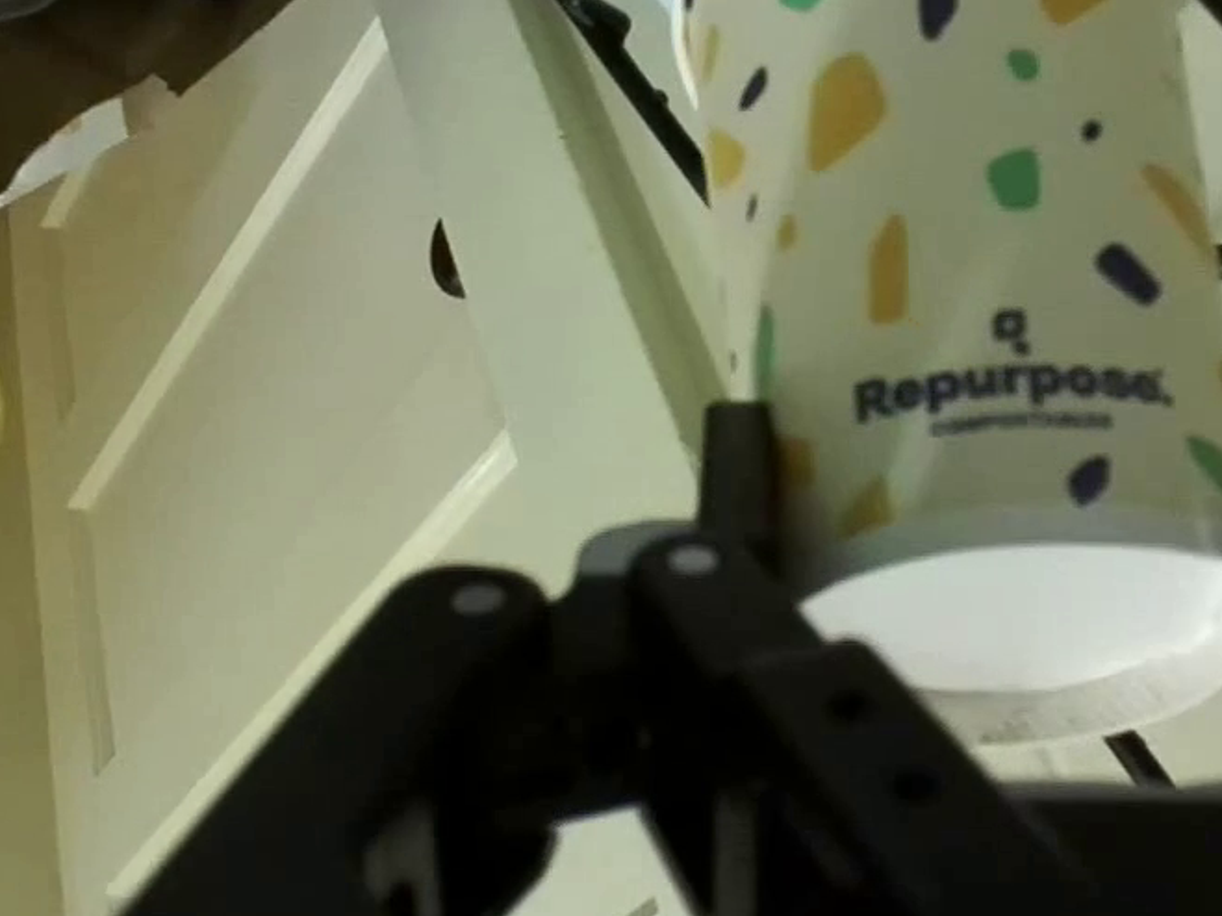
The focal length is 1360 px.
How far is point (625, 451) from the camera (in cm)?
50.6
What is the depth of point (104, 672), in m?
1.203
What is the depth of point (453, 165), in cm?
63.6
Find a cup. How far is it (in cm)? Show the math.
Location: (961, 167)
Opposite edges: (734, 289), (1208, 221)
Size in the image = sqrt((1208 - 734)^2 + (289 - 221)^2) = 479 px
Actual size ≈ 5.8 cm
Distance = focal length * actual size / size in the image = 1360 * 5.8 / 479 = 16.5 cm
